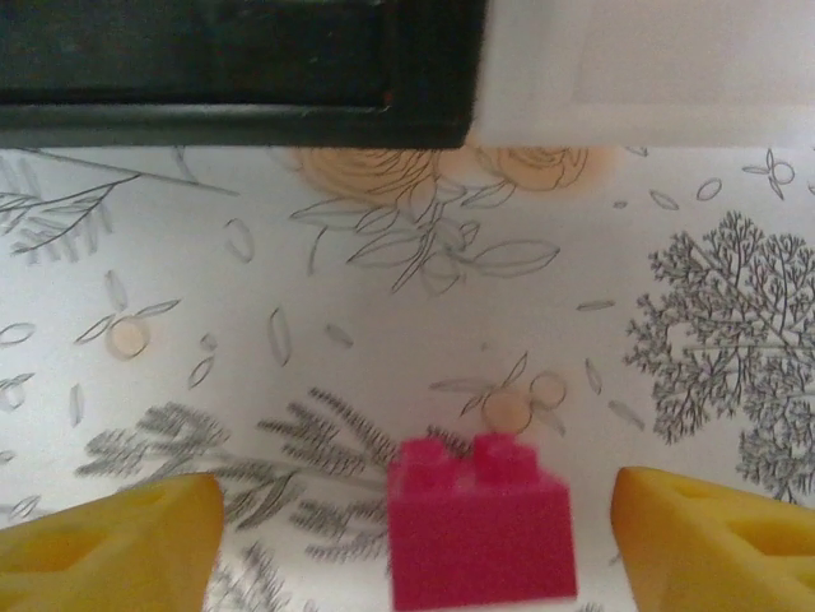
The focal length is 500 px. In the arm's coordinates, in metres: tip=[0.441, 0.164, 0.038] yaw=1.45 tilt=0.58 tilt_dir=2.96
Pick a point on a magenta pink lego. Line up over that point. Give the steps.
Magenta pink lego: at (479, 523)
Spot straight below the gripper: (417, 495)
Error right in the picture: about 0.010 m
Error up in the picture: about -0.003 m
Picture right, in the arm's axes = (cos(yaw), sin(yaw)) = (cos(1.45), sin(1.45)) = (0.121, 0.993)
Picture up, in the arm's axes = (-sin(yaw), cos(yaw)) = (-0.993, 0.121)
Move = error right * picture right + error up * picture up = 0.010 * (0.121, 0.993) + (-0.003) * (-0.993, 0.121) = (0.004, 0.010) m
New position = tip + move = (0.441, 0.164) + (0.004, 0.010) = (0.445, 0.174) m
Distance to move = sqrt(0.004^2 + 0.010^2) = 0.011 m
Lined up to begin with (within 0.02 m)? 0.011 < 0.02, so yes
